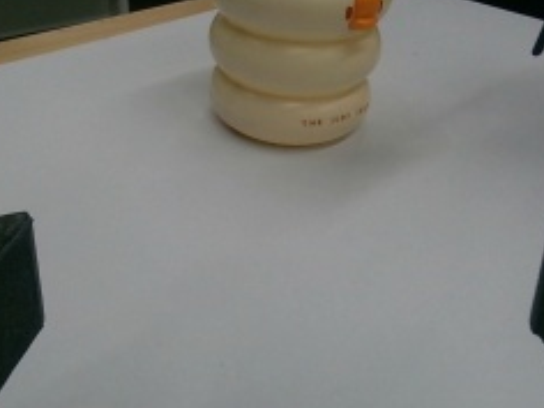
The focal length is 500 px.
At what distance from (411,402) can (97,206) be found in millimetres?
170

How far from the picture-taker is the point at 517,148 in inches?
13.02

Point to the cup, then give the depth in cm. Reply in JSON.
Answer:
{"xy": [300, 40], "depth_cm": 26.4}

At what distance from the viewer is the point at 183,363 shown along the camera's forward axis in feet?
0.60

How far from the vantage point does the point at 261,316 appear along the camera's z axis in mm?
205

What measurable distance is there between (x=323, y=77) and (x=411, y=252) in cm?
10.4

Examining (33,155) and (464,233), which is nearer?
(464,233)

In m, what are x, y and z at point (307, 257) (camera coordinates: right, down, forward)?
(0.016, 0.025, 0.235)

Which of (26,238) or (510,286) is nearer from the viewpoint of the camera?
(26,238)

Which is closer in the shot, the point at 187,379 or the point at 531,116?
the point at 187,379

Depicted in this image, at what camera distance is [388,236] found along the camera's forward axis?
0.829 ft

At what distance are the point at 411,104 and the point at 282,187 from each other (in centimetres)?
14.5

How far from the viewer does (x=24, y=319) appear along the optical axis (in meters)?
0.08

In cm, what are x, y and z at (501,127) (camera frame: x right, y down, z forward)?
(15.5, -5.2, 35.1)

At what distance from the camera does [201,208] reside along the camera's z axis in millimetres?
255

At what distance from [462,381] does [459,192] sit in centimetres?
12.6

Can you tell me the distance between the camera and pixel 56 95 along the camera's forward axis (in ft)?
1.12

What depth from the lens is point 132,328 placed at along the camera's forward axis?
0.19m
